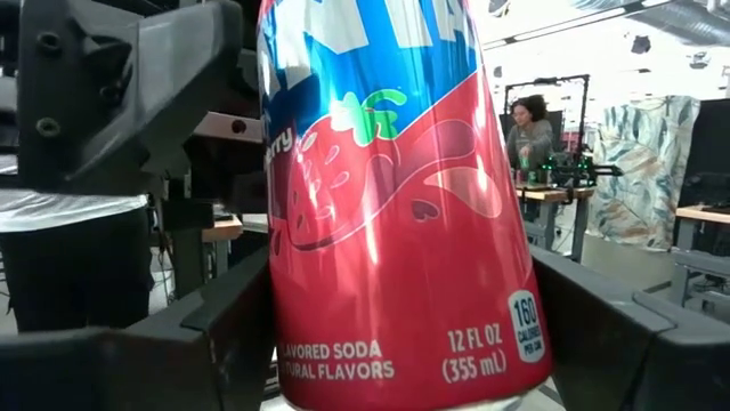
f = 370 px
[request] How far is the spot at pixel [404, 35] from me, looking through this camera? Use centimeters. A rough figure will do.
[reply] 8 centimeters
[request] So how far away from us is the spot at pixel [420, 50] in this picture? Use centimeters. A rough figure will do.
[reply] 8 centimeters
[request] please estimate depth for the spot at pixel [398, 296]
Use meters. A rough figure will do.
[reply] 0.07 meters
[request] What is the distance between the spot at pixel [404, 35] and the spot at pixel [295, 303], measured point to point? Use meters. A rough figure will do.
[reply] 0.06 meters
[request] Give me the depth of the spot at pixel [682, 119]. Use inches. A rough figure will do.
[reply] 142 inches
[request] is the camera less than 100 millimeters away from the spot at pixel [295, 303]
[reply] yep
